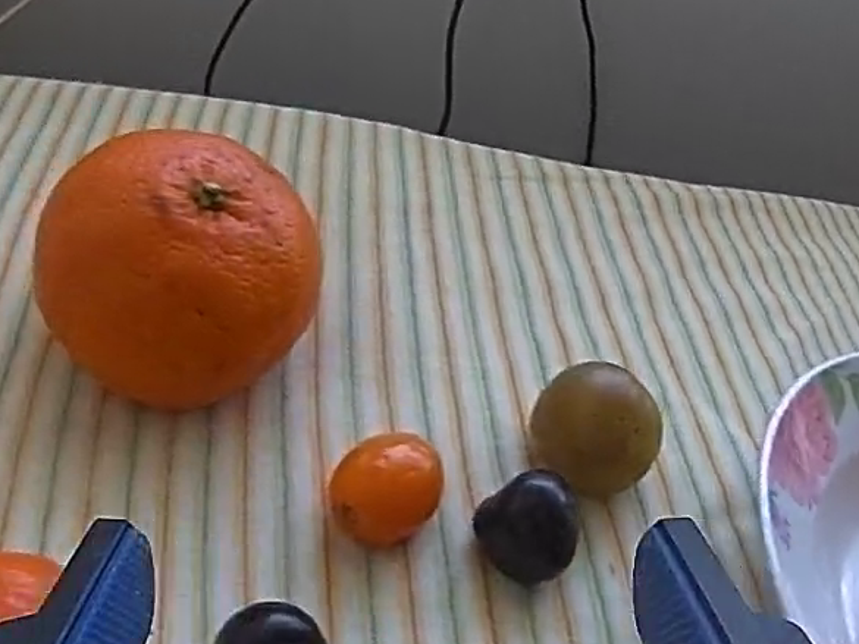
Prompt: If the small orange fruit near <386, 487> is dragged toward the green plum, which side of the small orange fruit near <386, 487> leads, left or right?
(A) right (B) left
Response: A

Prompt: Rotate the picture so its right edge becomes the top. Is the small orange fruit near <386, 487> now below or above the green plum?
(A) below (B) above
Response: A

